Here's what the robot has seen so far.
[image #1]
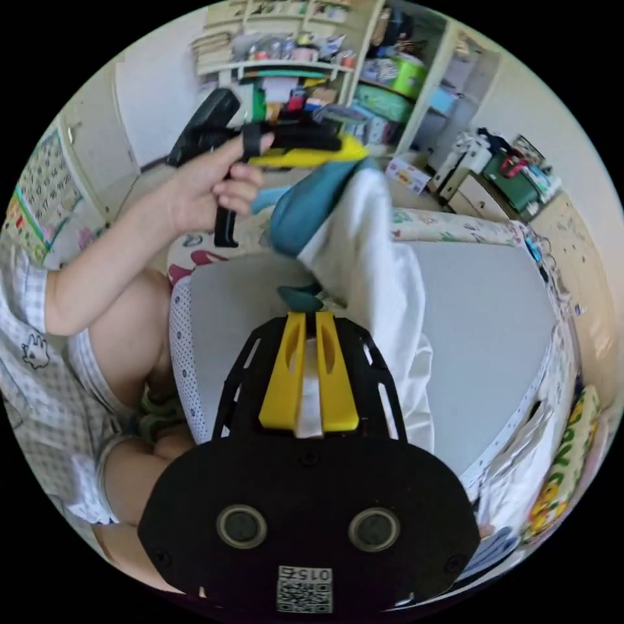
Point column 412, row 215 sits 563 mm from the camera.
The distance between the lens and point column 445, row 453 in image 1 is 268 mm.
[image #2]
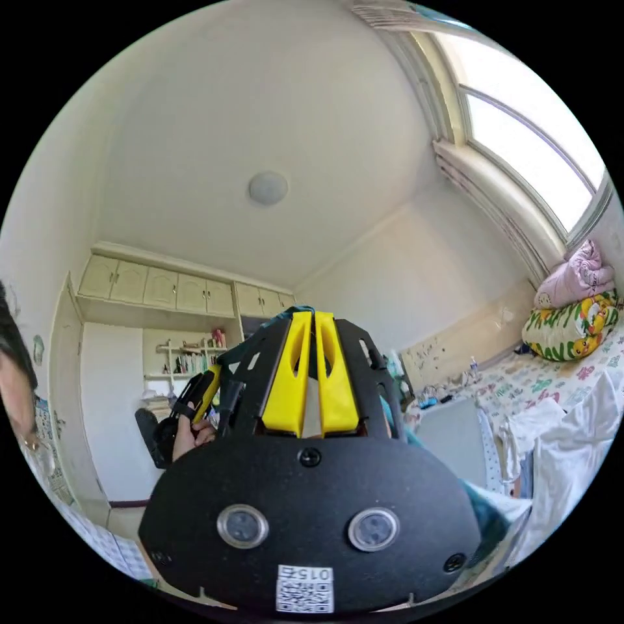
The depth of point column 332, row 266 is 4061 mm.
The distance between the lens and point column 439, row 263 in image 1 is 454 mm.
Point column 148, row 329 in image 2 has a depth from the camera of 2500 mm.
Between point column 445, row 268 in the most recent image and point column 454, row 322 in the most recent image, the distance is 899 mm.
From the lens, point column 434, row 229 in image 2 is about 2676 mm away.
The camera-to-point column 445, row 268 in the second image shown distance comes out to 2540 mm.
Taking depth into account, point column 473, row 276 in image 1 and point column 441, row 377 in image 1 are 401 mm apart.
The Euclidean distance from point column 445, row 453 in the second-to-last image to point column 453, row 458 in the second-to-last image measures 39 mm.
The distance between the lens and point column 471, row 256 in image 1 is 517 mm.
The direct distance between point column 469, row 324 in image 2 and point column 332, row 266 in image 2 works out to 2964 mm.
